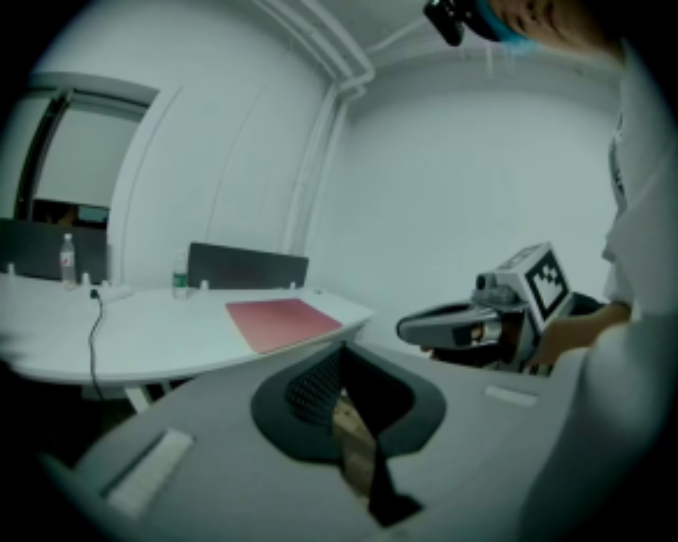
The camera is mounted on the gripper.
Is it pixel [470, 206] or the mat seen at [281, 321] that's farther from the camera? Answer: pixel [470, 206]
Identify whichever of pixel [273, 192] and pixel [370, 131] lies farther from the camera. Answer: pixel [370, 131]
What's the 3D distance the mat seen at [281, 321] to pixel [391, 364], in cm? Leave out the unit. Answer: 67.5
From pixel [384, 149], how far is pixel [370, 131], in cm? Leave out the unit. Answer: 34.4
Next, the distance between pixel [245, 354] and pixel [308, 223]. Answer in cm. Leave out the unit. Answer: 107.2
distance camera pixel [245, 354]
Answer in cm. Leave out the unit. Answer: 39.7
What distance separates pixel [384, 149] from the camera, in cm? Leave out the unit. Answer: 115.8
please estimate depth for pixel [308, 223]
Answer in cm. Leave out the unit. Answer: 127.1
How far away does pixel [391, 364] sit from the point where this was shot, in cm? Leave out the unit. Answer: 6.8
